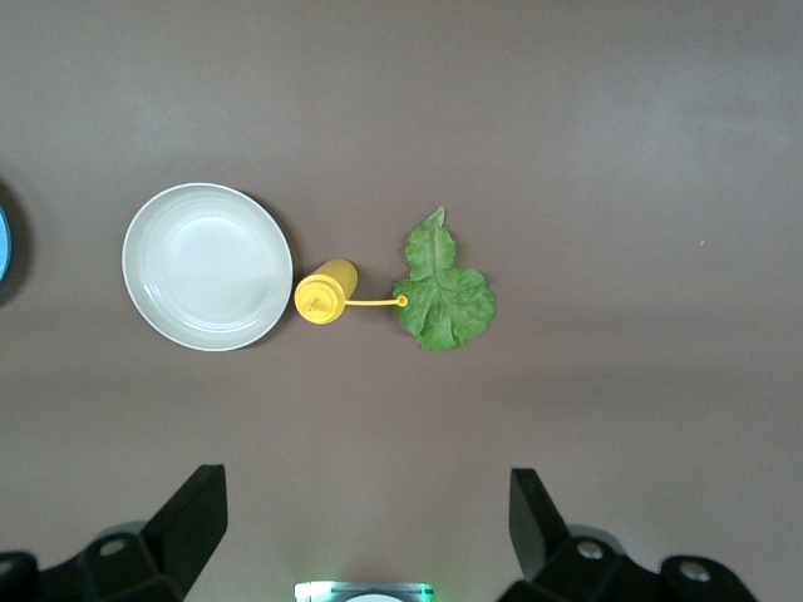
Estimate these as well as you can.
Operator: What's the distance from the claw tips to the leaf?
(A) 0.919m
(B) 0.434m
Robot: (B)
